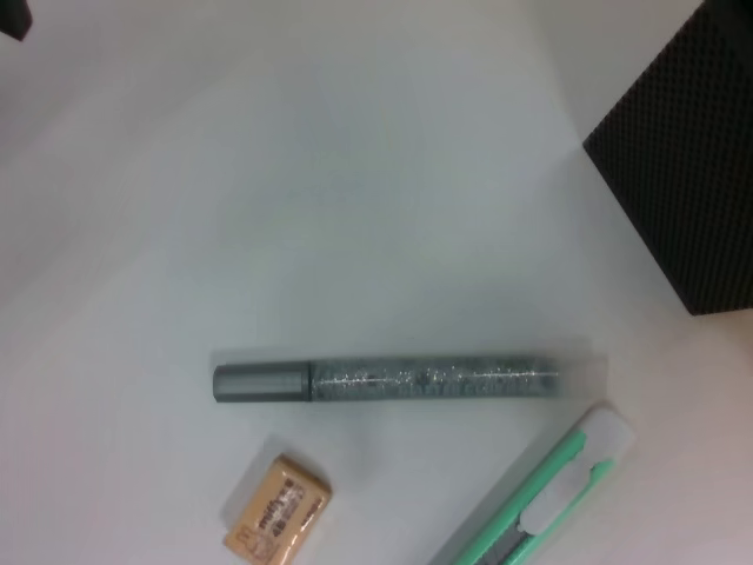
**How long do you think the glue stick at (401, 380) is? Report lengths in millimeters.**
~132 millimeters

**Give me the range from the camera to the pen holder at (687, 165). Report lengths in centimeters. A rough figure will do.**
~19 centimeters

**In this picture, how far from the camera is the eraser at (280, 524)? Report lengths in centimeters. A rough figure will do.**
~23 centimeters

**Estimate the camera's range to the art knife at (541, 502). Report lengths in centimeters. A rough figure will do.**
~23 centimeters

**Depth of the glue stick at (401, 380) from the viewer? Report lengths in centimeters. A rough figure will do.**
~24 centimeters

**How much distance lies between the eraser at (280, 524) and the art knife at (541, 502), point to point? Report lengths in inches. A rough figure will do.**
~3 inches

